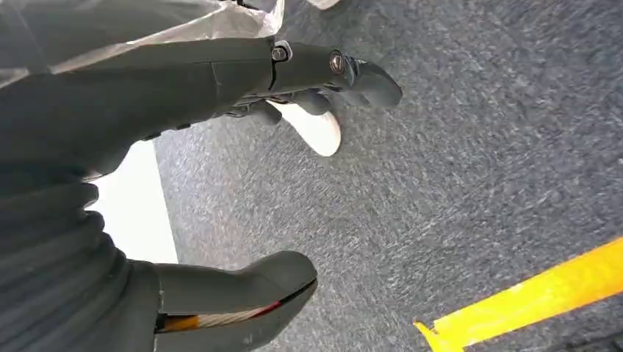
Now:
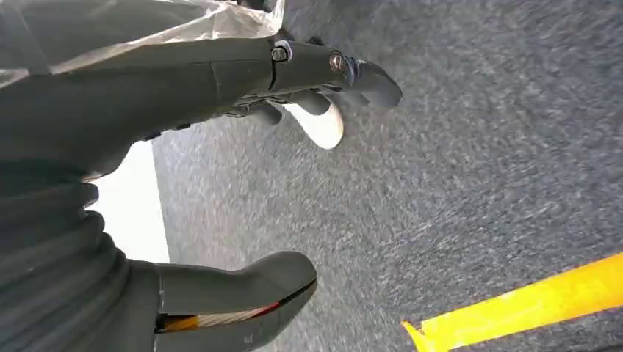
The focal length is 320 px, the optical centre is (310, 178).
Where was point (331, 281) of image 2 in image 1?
[341, 287]
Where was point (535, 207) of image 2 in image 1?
[535, 197]
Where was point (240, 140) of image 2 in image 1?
[243, 155]
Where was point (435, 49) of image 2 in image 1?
[424, 51]
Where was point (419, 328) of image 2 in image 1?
[432, 328]
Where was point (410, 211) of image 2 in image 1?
[413, 211]
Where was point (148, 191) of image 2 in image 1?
[157, 212]
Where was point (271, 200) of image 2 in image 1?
[277, 211]
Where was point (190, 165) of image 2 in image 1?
[197, 183]
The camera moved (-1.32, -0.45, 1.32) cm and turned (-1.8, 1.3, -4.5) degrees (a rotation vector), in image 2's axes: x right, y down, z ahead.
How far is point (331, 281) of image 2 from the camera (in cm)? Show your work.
In image 1: (341, 287)
Lens distortion: small
Corrected for the turn = (341, 287) rotated by (1.8, -1.3, 4.5) degrees = (325, 278)
Parallax in x = 325 − 331 = -6 px, too small to triangulate
Depth by eye ≈ 81.5 cm
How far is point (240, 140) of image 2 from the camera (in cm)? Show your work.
In image 1: (243, 155)
Lens distortion: small
Corrected for the turn = (243, 155) rotated by (1.8, -1.3, 4.5) degrees = (238, 139)
Parallax in x = 238 − 240 = -2 px, too small to triangulate
Depth by eye ≈ 115.2 cm
